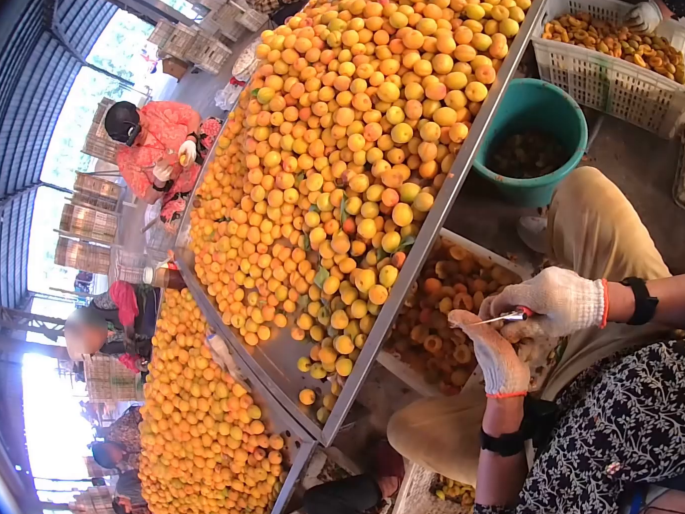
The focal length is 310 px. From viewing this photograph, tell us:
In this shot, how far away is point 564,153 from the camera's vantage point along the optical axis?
64.5 centimetres

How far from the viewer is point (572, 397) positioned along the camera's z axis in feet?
0.926

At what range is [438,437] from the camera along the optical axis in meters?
0.443

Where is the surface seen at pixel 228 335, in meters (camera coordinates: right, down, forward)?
(-0.325, 0.212, 0.795)

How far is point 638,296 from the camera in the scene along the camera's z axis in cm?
23.0

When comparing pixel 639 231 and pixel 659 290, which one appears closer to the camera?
pixel 659 290

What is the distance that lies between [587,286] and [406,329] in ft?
1.540

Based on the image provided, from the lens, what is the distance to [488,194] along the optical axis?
0.828m

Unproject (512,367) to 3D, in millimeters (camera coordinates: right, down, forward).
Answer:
(185, 126, 289)

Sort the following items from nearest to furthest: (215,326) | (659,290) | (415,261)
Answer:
1. (659,290)
2. (415,261)
3. (215,326)

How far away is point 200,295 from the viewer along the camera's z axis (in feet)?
3.017

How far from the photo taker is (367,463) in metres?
0.894

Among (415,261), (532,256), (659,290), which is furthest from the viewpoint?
(532,256)

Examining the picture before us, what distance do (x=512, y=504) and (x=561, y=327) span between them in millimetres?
248

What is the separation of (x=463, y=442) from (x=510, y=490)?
0.170 m

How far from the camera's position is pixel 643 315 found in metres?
0.222

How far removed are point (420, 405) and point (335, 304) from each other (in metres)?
0.256

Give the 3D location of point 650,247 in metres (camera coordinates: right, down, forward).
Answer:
(0.437, -0.017, 0.272)

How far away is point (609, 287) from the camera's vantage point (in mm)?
253

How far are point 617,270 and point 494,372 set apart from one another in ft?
0.777

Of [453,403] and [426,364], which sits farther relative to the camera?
[426,364]

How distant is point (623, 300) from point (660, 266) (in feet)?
0.524

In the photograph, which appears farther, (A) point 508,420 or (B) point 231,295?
(B) point 231,295
